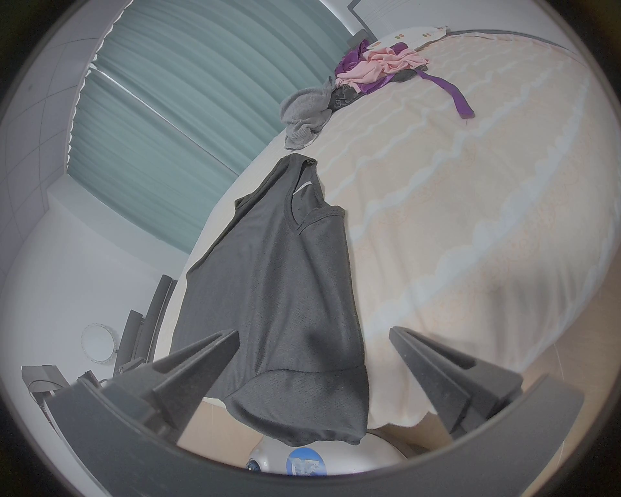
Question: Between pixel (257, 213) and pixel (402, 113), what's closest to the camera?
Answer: pixel (402, 113)

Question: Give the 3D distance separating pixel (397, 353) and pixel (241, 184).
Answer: 979 mm

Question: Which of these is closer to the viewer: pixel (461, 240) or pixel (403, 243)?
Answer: pixel (461, 240)

